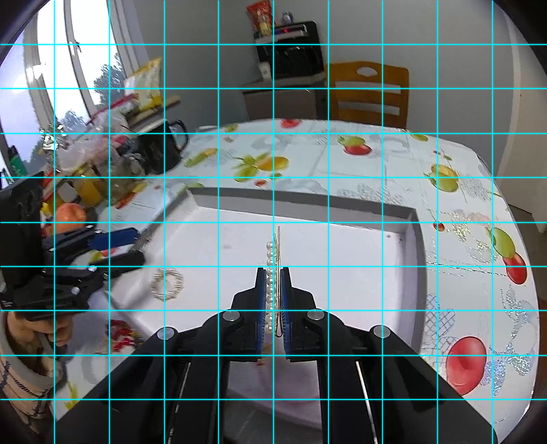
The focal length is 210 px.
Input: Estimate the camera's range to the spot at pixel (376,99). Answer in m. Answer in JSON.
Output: {"value_m": 0.779}
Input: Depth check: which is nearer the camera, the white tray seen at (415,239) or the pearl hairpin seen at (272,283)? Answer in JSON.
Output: {"value": "pearl hairpin"}
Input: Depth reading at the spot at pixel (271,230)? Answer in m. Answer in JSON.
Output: {"value_m": 0.237}
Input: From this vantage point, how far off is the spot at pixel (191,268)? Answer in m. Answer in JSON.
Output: {"value_m": 0.221}
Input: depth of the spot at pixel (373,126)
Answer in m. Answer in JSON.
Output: {"value_m": 0.408}
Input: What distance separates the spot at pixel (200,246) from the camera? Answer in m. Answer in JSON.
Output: {"value_m": 0.243}
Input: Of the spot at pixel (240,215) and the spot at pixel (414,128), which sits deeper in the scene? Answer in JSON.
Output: {"value": "spot at pixel (414,128)"}
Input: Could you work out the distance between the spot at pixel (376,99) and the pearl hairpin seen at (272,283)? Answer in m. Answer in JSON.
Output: {"value_m": 1.042}
